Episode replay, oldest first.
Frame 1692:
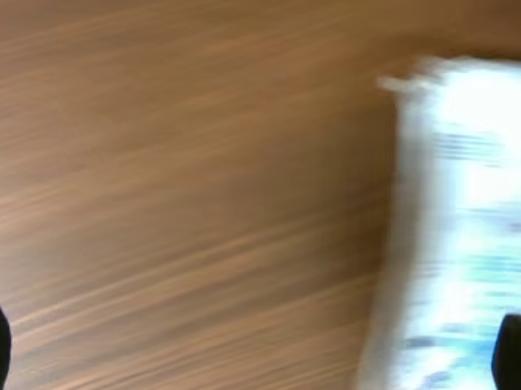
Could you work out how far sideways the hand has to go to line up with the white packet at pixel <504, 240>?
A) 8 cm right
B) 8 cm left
A)
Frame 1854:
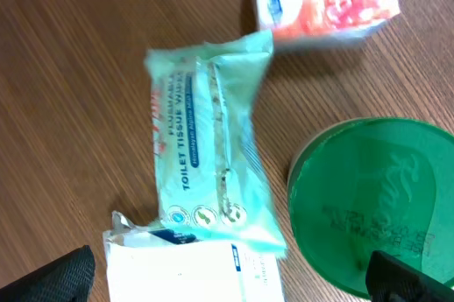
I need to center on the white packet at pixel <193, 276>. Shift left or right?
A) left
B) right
A)
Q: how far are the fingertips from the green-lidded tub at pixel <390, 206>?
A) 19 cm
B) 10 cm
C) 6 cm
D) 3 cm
C)
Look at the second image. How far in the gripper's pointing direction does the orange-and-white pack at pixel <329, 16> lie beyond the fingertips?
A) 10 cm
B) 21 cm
A)
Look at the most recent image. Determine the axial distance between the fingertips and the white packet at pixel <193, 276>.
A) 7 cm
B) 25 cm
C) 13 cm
A)
